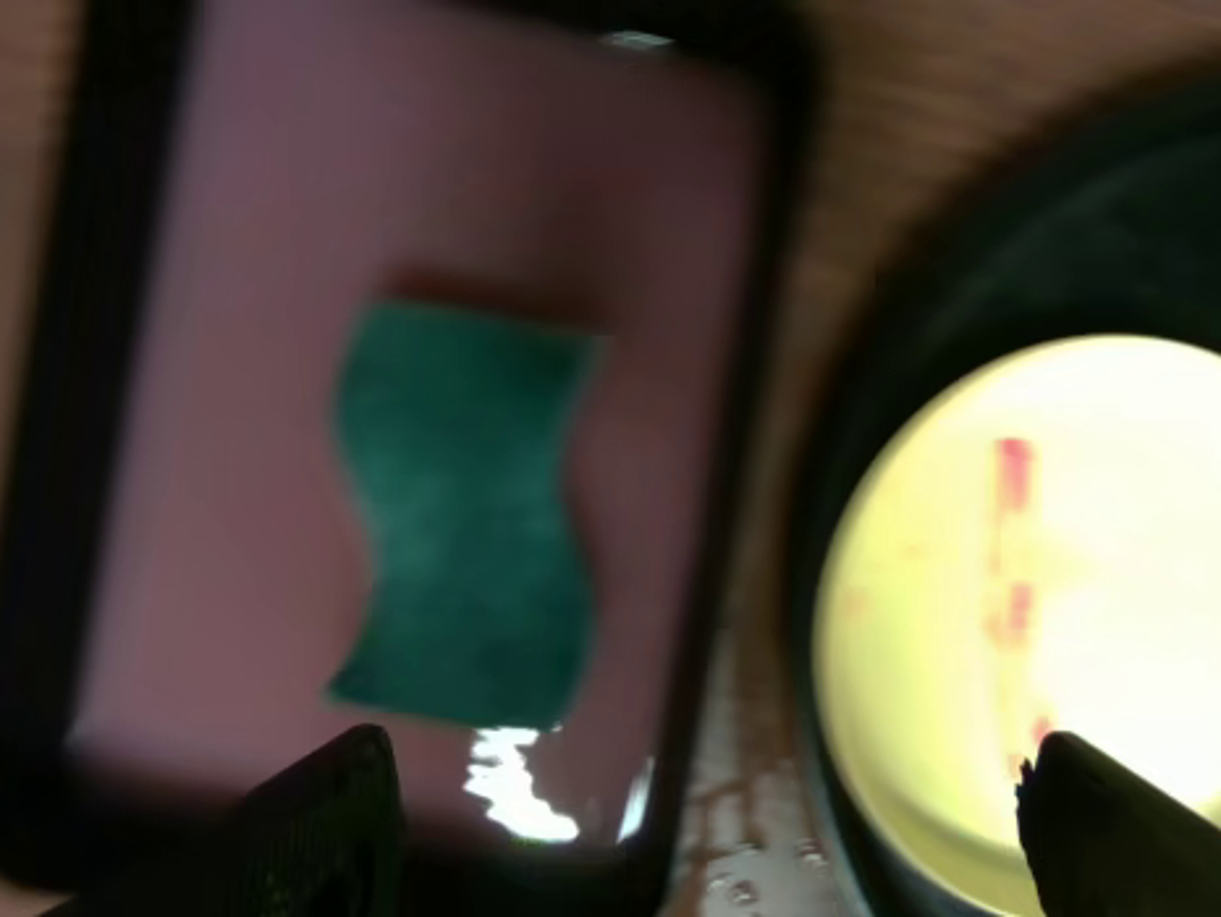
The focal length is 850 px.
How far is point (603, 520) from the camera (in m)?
0.264
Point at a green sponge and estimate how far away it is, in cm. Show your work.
Pixel: (459, 381)
Endpoints: (458, 721), (469, 312)
Span in the image = sqrt((469 - 458)^2 + (721 - 312)^2) = 409 px
Actual span ≈ 11.2 cm
Depth = focal length * actual span / span in the image = 850 * 11.2 / 409 = 23.3 cm
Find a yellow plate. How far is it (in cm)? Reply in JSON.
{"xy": [1107, 572], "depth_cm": 27.9}
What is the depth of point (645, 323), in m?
0.262
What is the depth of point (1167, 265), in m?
0.278
